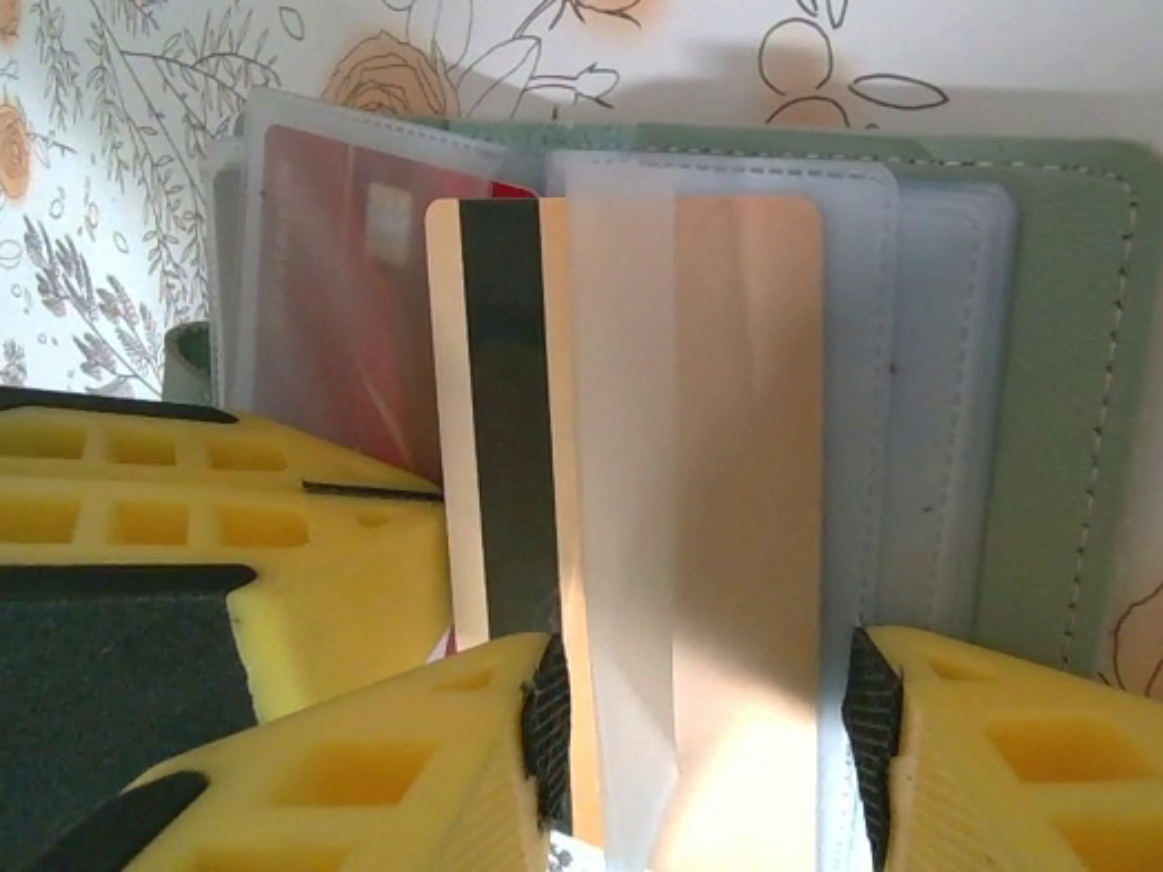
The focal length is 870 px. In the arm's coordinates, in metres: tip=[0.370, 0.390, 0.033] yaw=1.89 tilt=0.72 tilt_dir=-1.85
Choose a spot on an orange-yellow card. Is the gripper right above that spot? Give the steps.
Orange-yellow card: pixel (740, 473)
Where the gripper would land: (726, 660)
Gap right in the picture ≈ 0.003 m
Gap up in the picture ≈ 0.021 m
Picture right, in the arm's axes = (cos(yaw), sin(yaw)) = (cos(1.89), sin(1.89)) = (-0.314, 0.949)
Picture up, in the arm's axes = (-sin(yaw), cos(yaw)) = (-0.949, -0.314)
Move = gap right · picture right + gap up · picture up = 0.003 · (-0.314, 0.949) + 0.021 · (-0.949, -0.314) = (-0.021, -0.004) m
Goal = tip + move = (0.370, 0.390) + (-0.021, -0.004) = (0.349, 0.386) m
Distance to move = √((-0.021)² + (-0.004)²) = 0.021 m
Lined up (within 0.02 m)? 0.021 ≥ 0.02, so no
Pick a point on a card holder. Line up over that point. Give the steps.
Card holder: pixel (1073, 384)
Where the gripper would land: (726, 660)
Gap right in the picture ≈ 0.032 m
Gap up in the picture ≈ 0.031 m
Picture right, in the arm's axes = (cos(yaw), sin(yaw)) = (cos(1.89), sin(1.89)) = (-0.314, 0.949)
Picture up, in the arm's axes = (-sin(yaw), cos(yaw)) = (-0.949, -0.314)
Move = gap right · picture right + gap up · picture up = 0.032 · (-0.314, 0.949) + 0.031 · (-0.949, -0.314) = (-0.039, 0.021) m
Goal = tip + move = (0.370, 0.390) + (-0.039, 0.021) = (0.331, 0.411) m
Distance to move = √((-0.039)² + 0.021²) = 0.044 m
Lined up before the move (within 0.02 m)? 0.044 ≥ 0.02, so no
